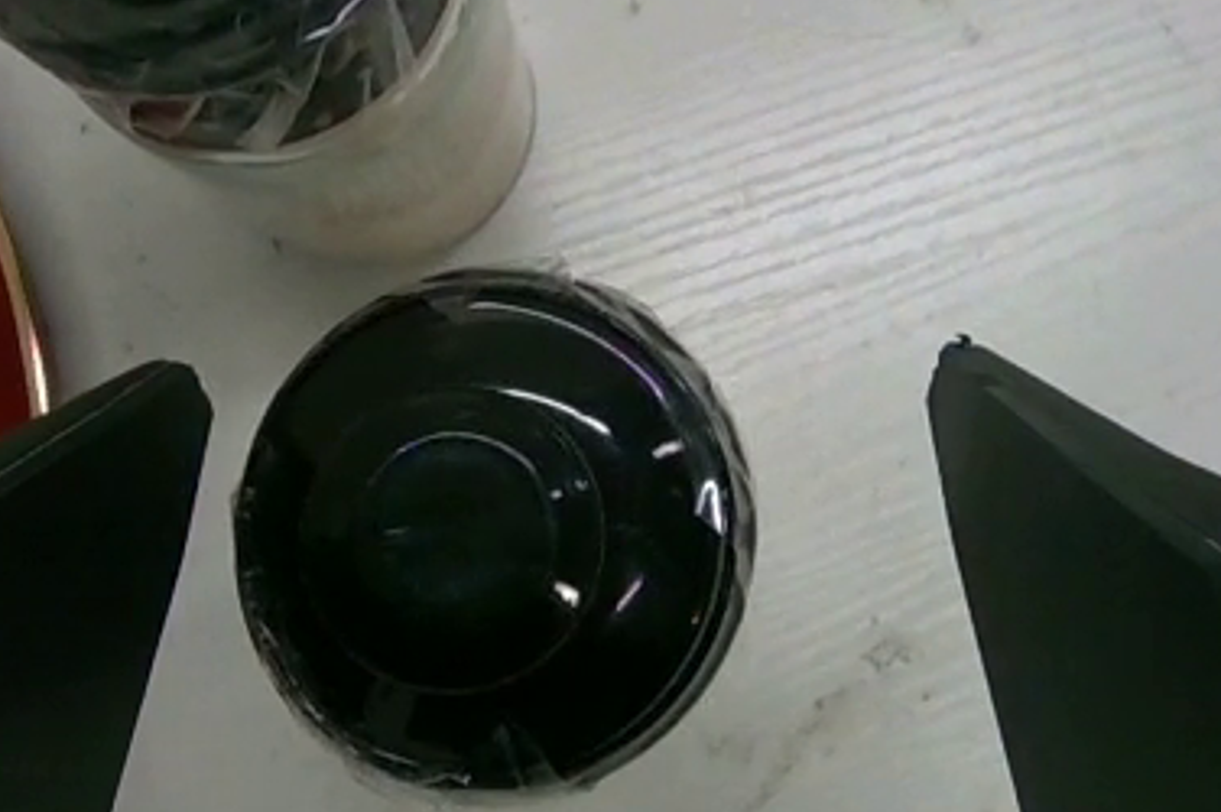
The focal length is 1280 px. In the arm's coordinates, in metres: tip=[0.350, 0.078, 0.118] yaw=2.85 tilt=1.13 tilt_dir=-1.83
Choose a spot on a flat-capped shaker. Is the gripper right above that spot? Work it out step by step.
Flat-capped shaker: pixel (488, 537)
Spot straight below the gripper: (563, 384)
Offset right in the image: about -0.005 m
Offset up in the image: about -0.018 m
Image right, in the arm's axes = (cos(yaw), sin(yaw)) = (cos(2.85), sin(2.85)) = (-0.958, 0.287)
Image up, in the arm's axes = (-sin(yaw), cos(yaw)) = (-0.287, -0.958)
Move = offset right * image right + offset up * image up = -0.005 * (-0.958, 0.287) + (-0.018) * (-0.287, -0.958) = (0.010, 0.016) m
Goal = tip + move = (0.350, 0.078) + (0.010, 0.016) = (0.360, 0.094) m
Length of the move = sqrt(0.010^2 + 0.016^2) = 0.019 m
Lined up (within 0.02 m)? 0.019 < 0.02, so yes
